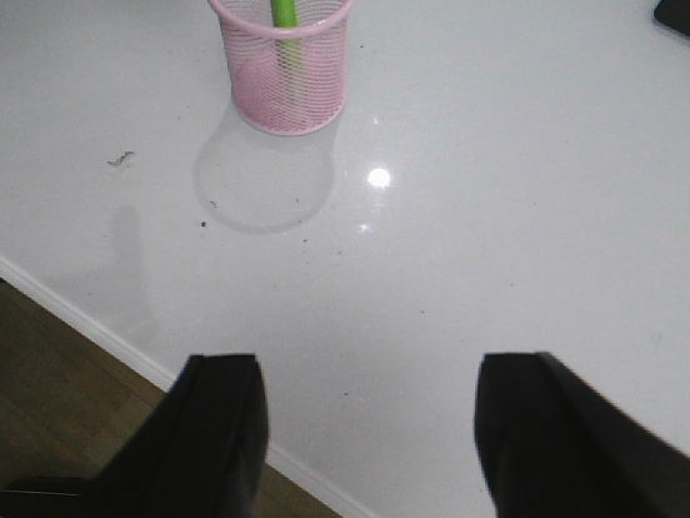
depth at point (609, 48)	47.4 centimetres.
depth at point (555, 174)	42.1 centimetres.
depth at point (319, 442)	33.9 centimetres.
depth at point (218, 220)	39.4 centimetres.
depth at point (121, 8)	46.7 centimetres.
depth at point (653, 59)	47.1 centimetres.
